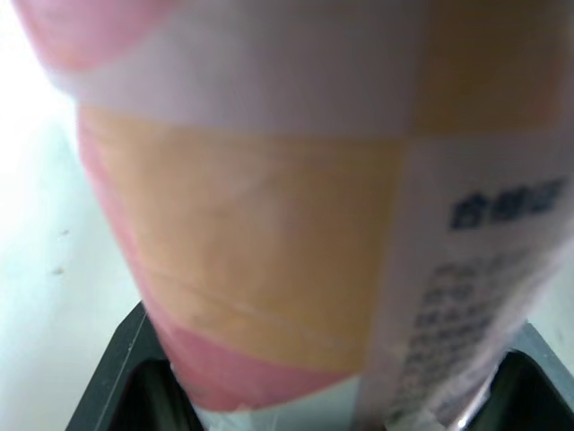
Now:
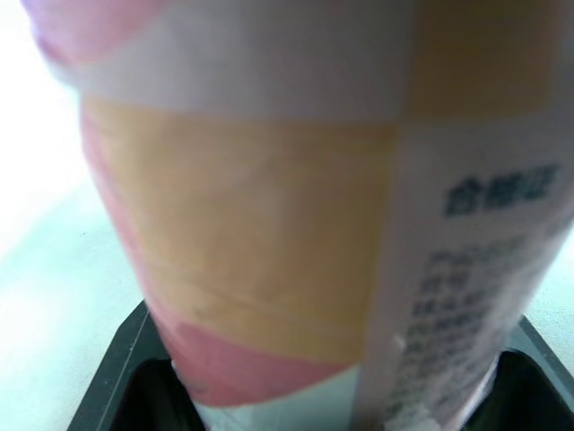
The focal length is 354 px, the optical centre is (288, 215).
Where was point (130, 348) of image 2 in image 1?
on the gripper
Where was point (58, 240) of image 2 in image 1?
hidden
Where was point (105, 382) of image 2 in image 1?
on the gripper
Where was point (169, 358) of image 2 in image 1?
on the gripper
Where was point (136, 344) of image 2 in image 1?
on the gripper
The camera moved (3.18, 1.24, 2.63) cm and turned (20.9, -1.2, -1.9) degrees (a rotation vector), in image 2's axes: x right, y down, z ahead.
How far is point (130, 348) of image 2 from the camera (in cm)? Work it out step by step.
Match in image 1: it moves with the camera, so can't triangulate
Depth ≈ 5.7 cm
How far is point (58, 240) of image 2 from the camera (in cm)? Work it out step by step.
Match in image 1: hidden, so can't triangulate
Depth ≈ 14.3 cm
